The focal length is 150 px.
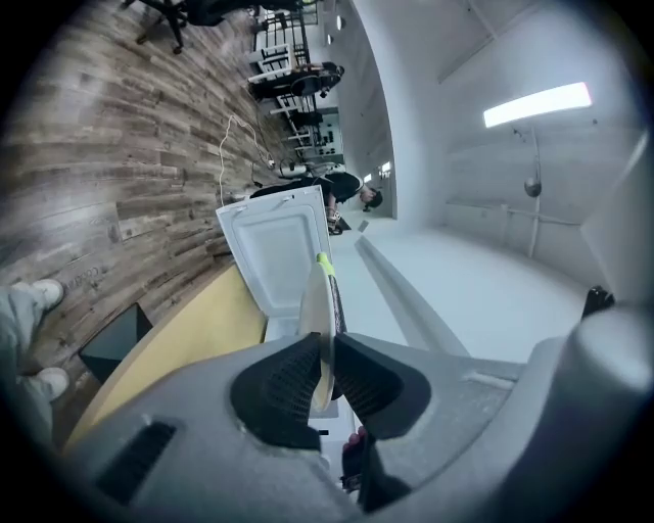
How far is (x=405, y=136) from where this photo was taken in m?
2.047

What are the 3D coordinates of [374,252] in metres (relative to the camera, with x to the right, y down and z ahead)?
(0.598, -0.085, 1.913)

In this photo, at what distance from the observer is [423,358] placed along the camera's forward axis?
0.060 metres

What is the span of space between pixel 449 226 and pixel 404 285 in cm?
229.8

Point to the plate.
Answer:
(314, 311)

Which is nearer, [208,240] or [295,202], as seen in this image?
[295,202]

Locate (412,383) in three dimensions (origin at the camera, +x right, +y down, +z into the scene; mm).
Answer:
(34, 50, 47)

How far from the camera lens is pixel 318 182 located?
1427 mm

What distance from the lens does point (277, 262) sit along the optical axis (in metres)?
0.385

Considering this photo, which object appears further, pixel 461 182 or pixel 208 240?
pixel 461 182

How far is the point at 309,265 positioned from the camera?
0.391 metres

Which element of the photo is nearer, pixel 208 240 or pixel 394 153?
pixel 208 240

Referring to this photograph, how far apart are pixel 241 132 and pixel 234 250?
2283 mm

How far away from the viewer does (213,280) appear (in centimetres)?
30.7

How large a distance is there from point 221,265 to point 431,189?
3333mm

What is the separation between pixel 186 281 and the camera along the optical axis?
85.7 centimetres

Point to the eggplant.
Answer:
(335,304)

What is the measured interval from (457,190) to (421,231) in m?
1.073

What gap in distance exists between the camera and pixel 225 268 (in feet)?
1.203
